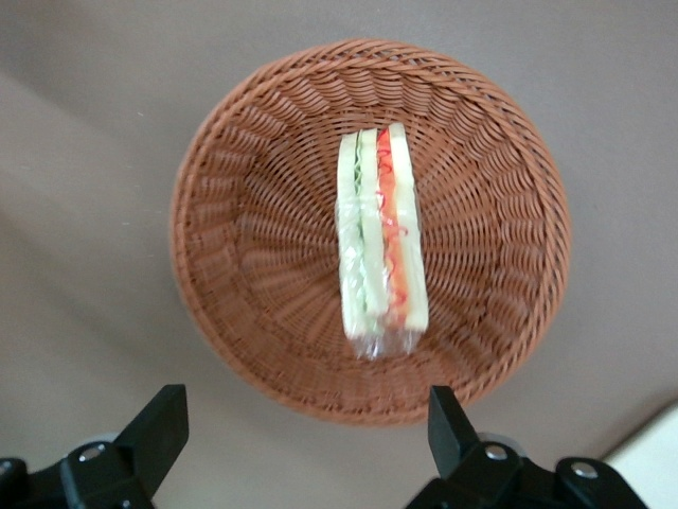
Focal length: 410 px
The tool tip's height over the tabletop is 20.4 cm.
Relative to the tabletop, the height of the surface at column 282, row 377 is 4.2 cm.
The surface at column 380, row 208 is 9.4 cm above the tabletop.
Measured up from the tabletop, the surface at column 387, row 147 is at 6.2 cm.
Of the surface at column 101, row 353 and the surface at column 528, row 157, the surface at column 101, row 353 is lower.
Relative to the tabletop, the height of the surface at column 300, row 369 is 3.1 cm.
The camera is 34.2 cm above the tabletop.
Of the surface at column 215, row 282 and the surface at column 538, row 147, the surface at column 215, row 282 is lower.
